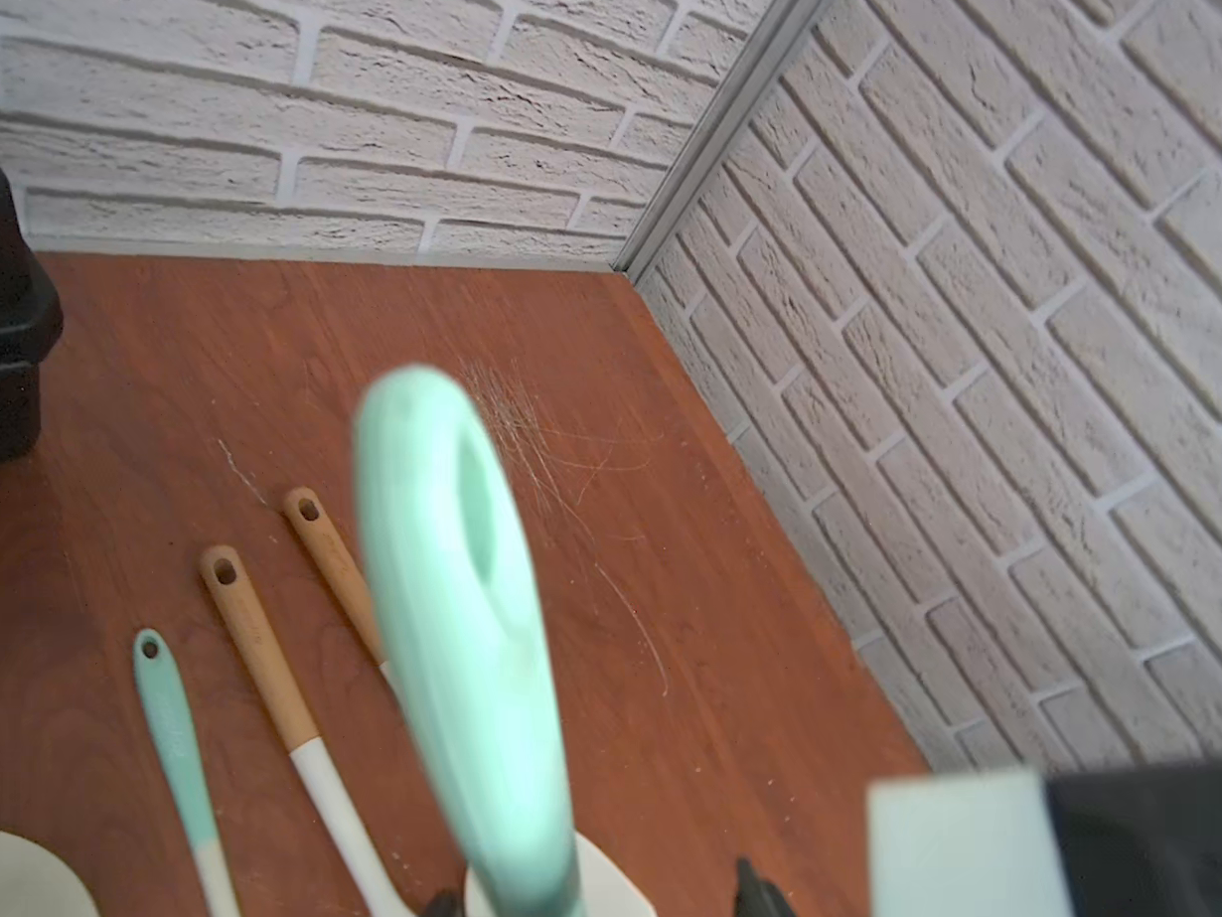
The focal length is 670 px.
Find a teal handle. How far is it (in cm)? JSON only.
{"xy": [157, 677], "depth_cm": 35.6}
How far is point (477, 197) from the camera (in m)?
0.638
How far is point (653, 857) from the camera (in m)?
0.458
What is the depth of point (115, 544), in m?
0.383
